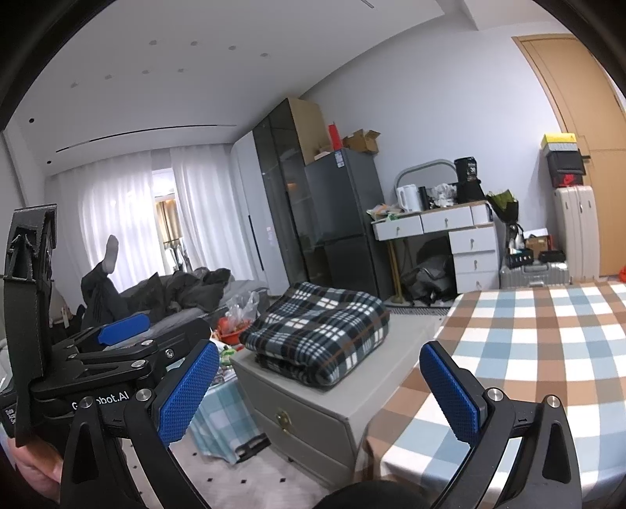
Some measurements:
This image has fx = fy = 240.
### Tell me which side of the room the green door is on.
The door is on the right, but it's light brown, not green.

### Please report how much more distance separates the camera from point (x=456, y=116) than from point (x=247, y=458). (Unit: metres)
0.73m

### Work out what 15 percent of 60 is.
15 percent of 60 is 9.

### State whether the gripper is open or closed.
Open

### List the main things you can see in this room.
Curtains, cabinets, a fridge, a desk, suitcases, folded and checked fabric, a door

